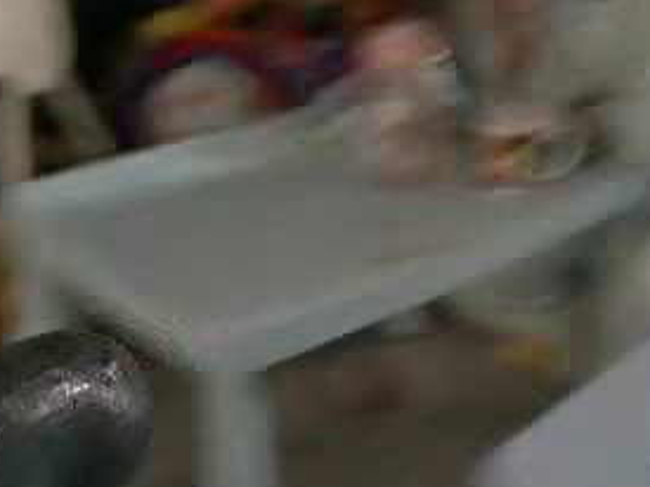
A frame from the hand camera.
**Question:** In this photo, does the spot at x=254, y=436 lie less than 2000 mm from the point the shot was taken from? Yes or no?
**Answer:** yes

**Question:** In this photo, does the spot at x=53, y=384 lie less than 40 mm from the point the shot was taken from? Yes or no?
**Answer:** no

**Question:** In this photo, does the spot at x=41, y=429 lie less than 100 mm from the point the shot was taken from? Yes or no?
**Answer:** yes

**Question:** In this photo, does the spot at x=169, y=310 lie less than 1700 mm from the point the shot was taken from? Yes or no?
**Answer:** yes

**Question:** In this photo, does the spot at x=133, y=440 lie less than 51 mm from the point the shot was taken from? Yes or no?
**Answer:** no

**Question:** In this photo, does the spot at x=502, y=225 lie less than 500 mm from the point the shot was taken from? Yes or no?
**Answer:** no

